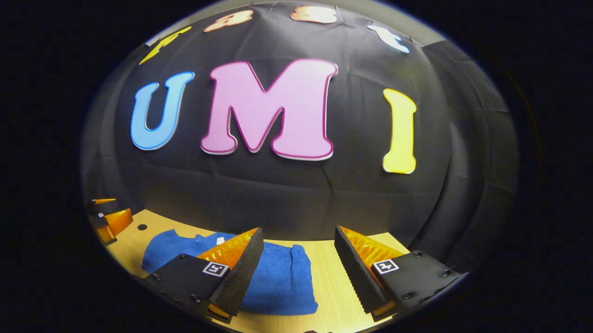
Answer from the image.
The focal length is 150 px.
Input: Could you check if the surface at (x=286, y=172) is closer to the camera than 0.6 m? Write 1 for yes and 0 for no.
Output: 1
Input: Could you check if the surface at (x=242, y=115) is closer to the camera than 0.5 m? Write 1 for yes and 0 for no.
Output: 1
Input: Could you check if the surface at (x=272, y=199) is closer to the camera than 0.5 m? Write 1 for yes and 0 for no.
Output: 1
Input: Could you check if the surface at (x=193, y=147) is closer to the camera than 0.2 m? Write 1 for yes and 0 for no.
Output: 0
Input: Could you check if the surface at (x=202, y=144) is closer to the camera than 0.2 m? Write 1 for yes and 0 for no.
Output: 0
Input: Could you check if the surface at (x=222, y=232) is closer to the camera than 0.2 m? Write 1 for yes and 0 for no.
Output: 0
